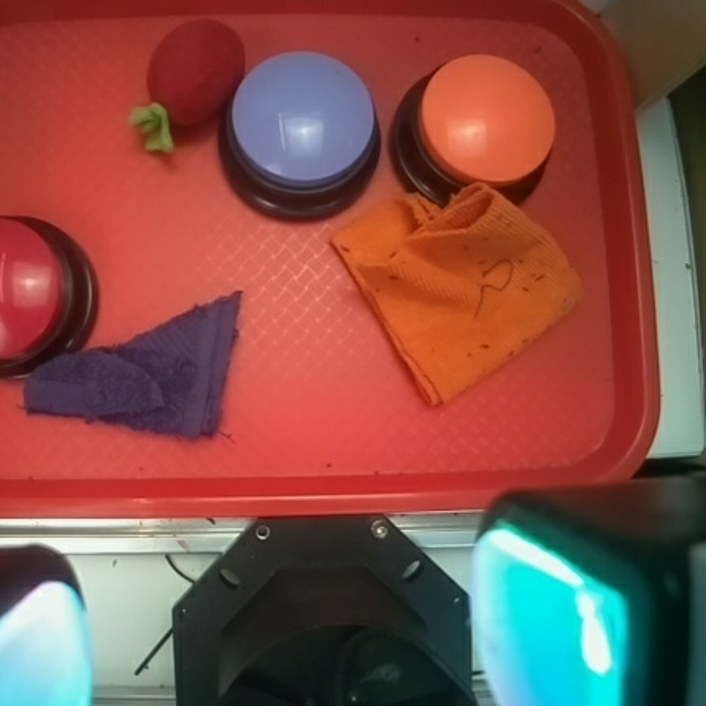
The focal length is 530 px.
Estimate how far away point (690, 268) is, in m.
0.301
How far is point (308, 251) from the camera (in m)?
0.287
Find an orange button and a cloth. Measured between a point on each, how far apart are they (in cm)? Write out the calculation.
Orange button: pixel (487, 119), depth ≈ 25.3 cm
Cloth: pixel (460, 287), depth ≈ 26.3 cm
Offset in the image plane ≈ 8.4 cm
Depth offset = 26.3 − 25.3 = 1.0 cm
Straight-line distance = √(offset in the image plane² + depth offset²) = √(8.4² + 1.0²) = 8.5 cm
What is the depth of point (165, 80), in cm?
25.5
